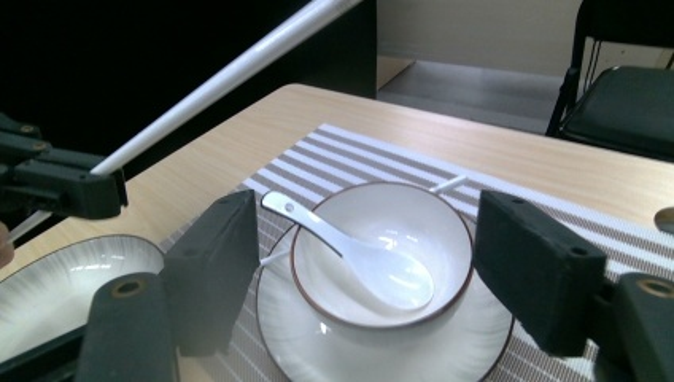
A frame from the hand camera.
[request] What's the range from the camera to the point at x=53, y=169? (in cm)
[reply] Depth: 15.6 cm.
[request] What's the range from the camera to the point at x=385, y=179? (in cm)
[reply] Depth: 37.7 cm.
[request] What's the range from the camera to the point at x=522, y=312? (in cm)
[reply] Depth: 7.7 cm.
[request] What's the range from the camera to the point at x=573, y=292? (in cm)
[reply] Depth: 6.5 cm.
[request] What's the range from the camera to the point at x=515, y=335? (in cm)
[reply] Depth: 23.3 cm.
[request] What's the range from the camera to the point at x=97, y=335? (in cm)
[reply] Depth: 4.9 cm.
